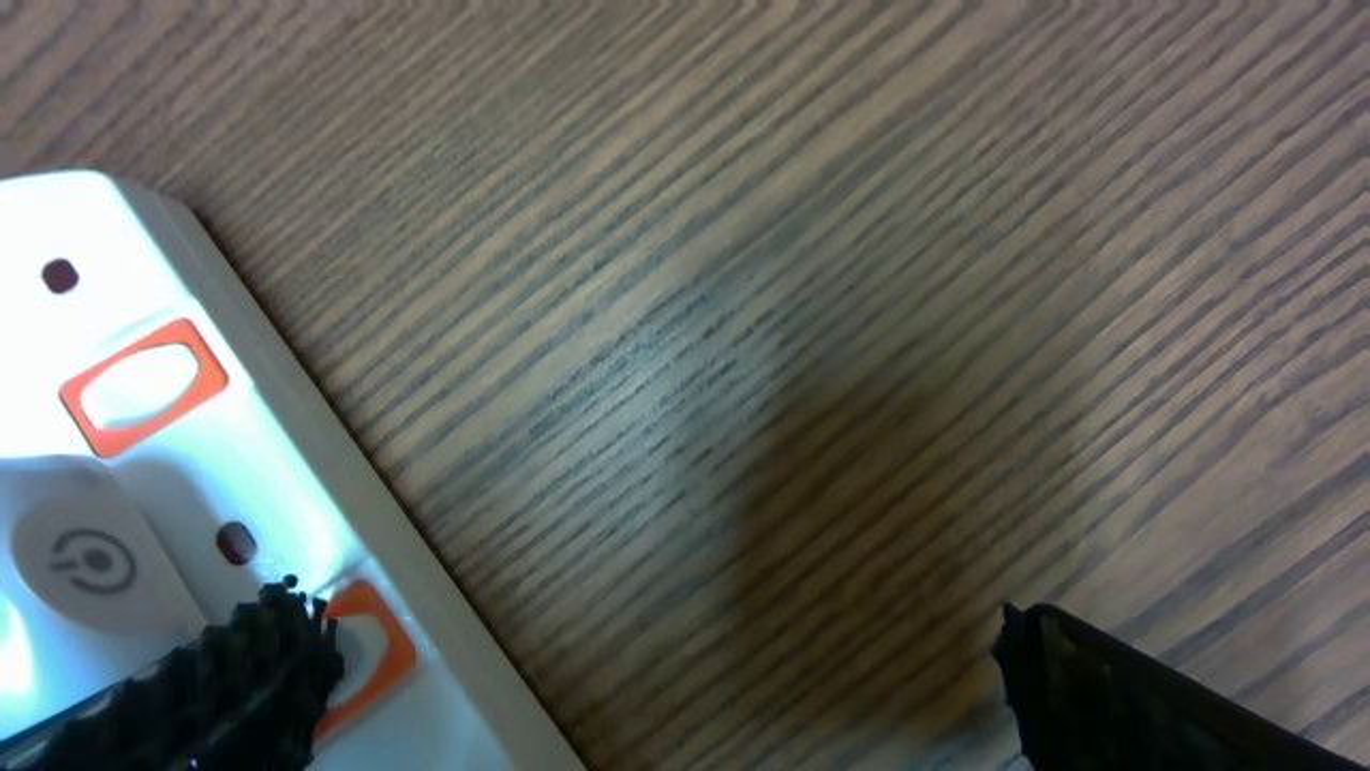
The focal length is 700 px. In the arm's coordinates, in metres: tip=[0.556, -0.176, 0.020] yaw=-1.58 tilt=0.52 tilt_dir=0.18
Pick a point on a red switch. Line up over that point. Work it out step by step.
Red switch: at (369, 641)
Going straight down, the gripper lands at: (695, 594)
Gap right in the picture ≈ -0.047 m
Gap up in the picture ≈ -0.002 m
Picture right, in the arm's axes = (cos(yaw), sin(yaw)) = (cos(-1.58), sin(-1.58)) = (-0.009, -1.000)
Picture up, in the arm's axes = (-sin(yaw), cos(yaw)) = (1.000, -0.009)
Move = gap right × picture right + gap up × picture up = -0.047 × (-0.009, -1.000) + (-0.002) × (1.000, -0.009) = (-0.002, 0.047) m
New position = tip + move = (0.556, -0.176) + (-0.002, 0.047) = (0.554, -0.129) m
Distance to move = √((-0.002)² + 0.047²) = 0.047 m
Lined up before moving (within 0.02 m)? 0.047 ≥ 0.02, so no
